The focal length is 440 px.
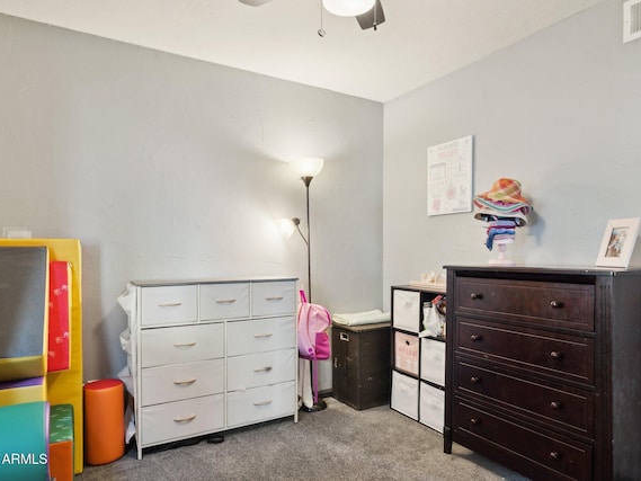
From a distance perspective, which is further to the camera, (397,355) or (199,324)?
(397,355)

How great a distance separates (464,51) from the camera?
2792mm

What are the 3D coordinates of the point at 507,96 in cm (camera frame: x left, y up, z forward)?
(-116, 90, 273)

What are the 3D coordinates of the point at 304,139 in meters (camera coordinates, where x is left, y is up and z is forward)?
(0.12, 0.78, 3.41)

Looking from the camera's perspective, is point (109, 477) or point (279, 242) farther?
point (279, 242)

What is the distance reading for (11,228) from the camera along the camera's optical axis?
8.08 ft

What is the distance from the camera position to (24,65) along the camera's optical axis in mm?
2500

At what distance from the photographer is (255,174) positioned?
320 cm

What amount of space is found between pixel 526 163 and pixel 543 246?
1.64ft

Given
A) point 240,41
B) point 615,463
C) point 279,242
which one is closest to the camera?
point 615,463

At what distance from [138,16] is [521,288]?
2448 mm

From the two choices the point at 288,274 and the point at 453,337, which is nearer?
the point at 453,337

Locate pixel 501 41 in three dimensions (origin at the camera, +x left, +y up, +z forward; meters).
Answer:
(-1.09, 1.20, 2.66)

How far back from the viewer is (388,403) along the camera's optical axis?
3.24m

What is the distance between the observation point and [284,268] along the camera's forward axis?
10.9 feet

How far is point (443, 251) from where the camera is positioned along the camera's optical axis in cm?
316

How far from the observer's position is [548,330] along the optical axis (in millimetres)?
1972

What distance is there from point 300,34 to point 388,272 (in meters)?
1.98

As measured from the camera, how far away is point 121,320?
2734mm

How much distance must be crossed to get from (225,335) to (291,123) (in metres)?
1.65

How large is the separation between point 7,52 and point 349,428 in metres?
2.95

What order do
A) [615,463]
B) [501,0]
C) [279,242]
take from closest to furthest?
[615,463], [501,0], [279,242]

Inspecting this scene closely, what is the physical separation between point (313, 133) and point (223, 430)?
219cm
